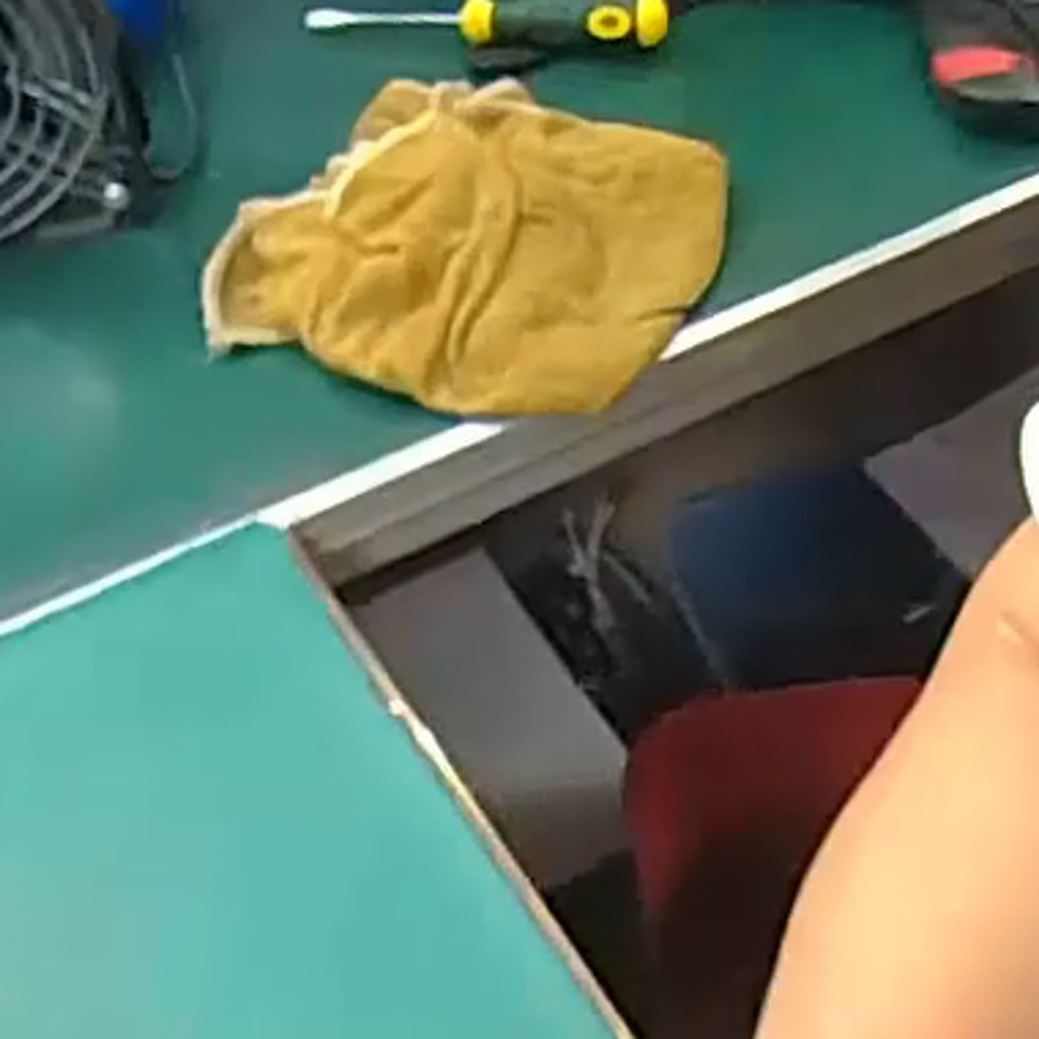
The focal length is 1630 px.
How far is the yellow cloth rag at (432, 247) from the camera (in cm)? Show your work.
Edge pixels: (210, 254), (724, 254)
True size: about 18.2 cm
Apparent size = 724 - 210 = 514 px
Distance = focal length * true size / apparent size = 1630 * 18.2 / 514 = 57.7 cm
